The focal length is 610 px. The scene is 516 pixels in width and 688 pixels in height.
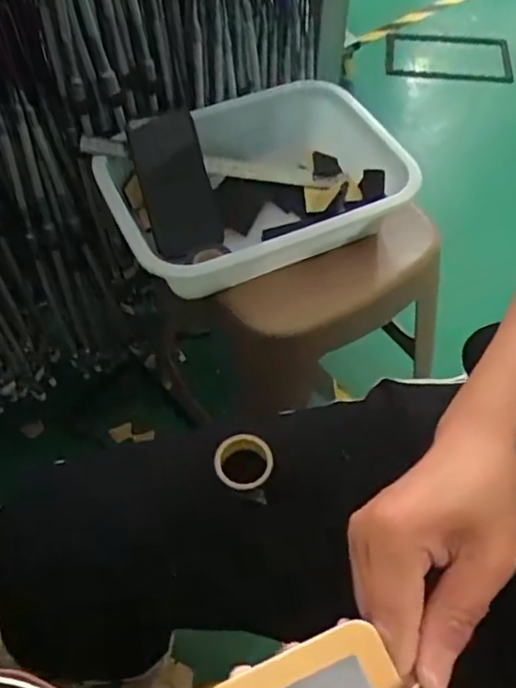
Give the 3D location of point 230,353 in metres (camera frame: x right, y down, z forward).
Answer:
(-0.053, 0.017, 1.140)

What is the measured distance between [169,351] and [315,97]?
1.672 feet

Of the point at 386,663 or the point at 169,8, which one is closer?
the point at 386,663

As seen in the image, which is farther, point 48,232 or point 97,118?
point 48,232

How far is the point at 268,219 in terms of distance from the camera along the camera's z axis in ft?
2.377

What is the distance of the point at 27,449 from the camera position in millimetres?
1069

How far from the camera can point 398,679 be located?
24.6cm

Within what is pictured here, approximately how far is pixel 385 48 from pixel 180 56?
3.948ft

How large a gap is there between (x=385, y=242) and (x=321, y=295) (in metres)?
0.103

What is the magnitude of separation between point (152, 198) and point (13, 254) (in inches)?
8.79

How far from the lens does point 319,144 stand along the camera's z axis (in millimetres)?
774

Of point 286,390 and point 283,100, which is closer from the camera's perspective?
point 283,100

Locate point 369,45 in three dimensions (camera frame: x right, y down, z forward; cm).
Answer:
(32.2, -86.1, 177.9)

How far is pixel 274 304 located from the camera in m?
0.650

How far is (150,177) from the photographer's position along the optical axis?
73.8 centimetres

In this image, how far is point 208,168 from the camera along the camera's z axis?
749 mm

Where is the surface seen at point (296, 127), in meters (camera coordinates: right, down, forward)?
(0.048, -0.271, 0.768)

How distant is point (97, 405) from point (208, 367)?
21.3cm

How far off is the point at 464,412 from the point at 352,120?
0.545 metres

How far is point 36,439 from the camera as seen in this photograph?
107.1cm

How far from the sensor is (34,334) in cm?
93.2

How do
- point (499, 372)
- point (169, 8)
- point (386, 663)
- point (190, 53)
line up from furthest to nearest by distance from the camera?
point (190, 53) > point (169, 8) > point (499, 372) > point (386, 663)

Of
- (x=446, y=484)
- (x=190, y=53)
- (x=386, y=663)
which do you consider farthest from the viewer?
(x=190, y=53)
